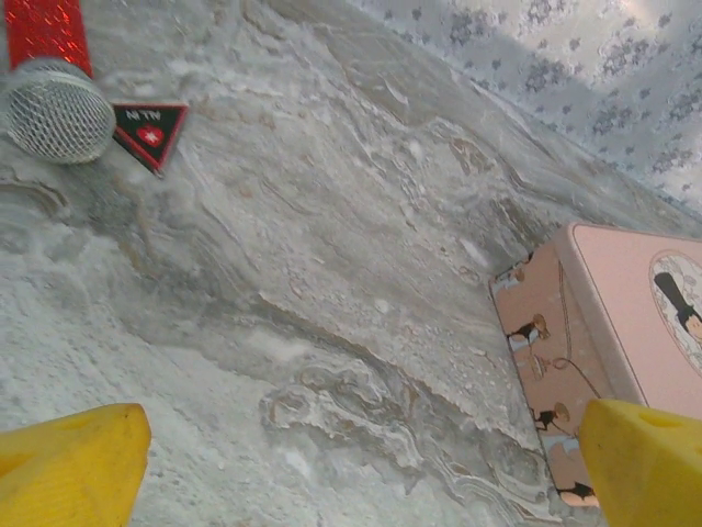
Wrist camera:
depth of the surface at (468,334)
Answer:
32.4 cm
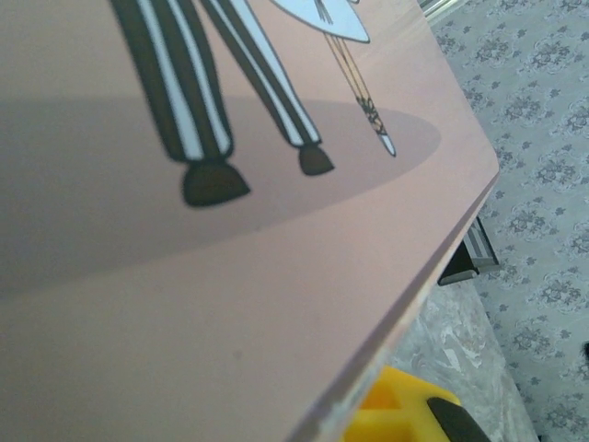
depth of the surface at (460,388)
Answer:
32.0 cm
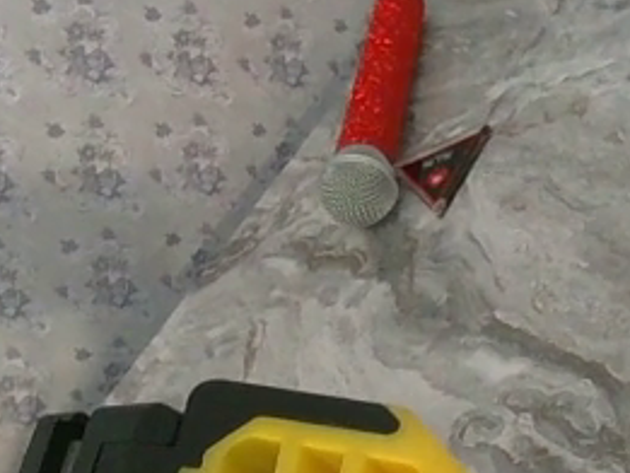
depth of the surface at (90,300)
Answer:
72.4 cm
